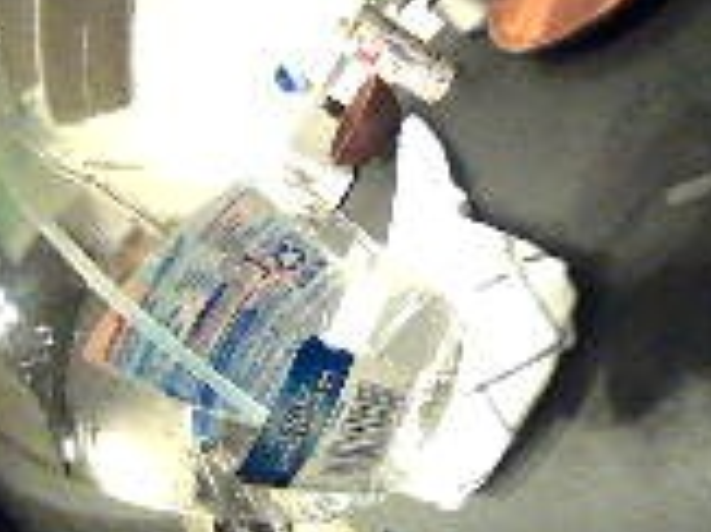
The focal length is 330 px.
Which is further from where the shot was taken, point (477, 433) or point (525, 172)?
point (525, 172)

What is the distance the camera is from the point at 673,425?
0.102 metres

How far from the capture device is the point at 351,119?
2.104 ft

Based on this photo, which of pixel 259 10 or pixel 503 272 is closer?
pixel 503 272

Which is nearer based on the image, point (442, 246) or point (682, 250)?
point (682, 250)

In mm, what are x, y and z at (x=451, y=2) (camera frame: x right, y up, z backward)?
(100, 355, -341)

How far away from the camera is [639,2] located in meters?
0.132

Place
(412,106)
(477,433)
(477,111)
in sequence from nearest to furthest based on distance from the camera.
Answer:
(477,433) → (477,111) → (412,106)

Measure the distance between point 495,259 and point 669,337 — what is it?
112 millimetres

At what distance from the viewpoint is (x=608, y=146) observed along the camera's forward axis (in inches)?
6.22

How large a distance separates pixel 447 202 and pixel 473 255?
95mm

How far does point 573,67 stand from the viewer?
0.198 metres

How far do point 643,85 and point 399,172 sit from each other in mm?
319

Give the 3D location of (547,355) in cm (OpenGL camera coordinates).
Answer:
(9.7, -5.4, -15.7)

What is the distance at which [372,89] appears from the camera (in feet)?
1.583

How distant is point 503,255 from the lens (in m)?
0.193

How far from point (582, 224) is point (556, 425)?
5.12 inches

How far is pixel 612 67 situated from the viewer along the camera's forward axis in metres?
0.158

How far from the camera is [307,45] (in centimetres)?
78.1

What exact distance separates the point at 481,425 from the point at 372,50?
44.4 centimetres

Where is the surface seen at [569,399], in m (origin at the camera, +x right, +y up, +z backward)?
(0.114, -0.087, -0.164)

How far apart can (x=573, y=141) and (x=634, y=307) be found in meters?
0.134

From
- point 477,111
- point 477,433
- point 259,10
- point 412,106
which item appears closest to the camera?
point 477,433
